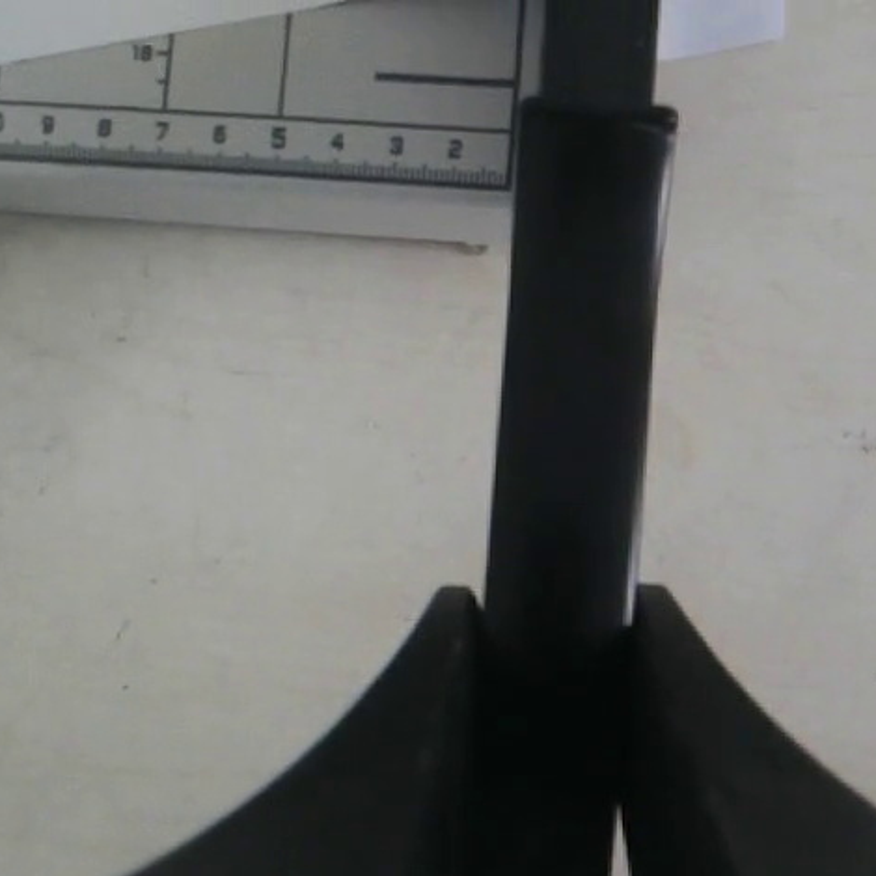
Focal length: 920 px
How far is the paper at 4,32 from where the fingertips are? around 14.3 centimetres
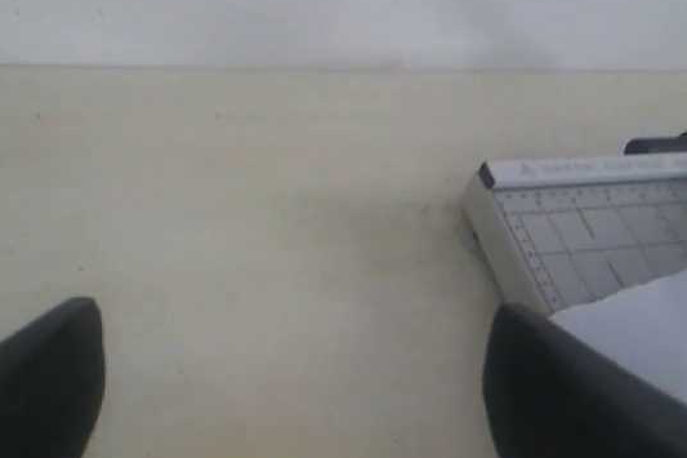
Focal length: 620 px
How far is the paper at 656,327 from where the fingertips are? around 30.1 centimetres
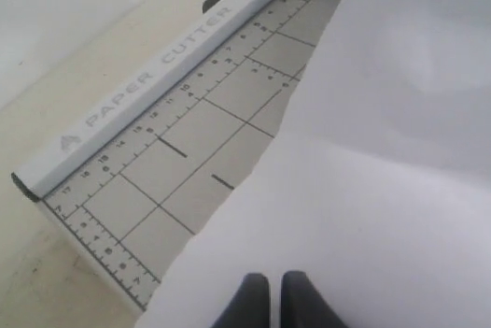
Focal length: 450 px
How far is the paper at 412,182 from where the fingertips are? around 6.8 centimetres
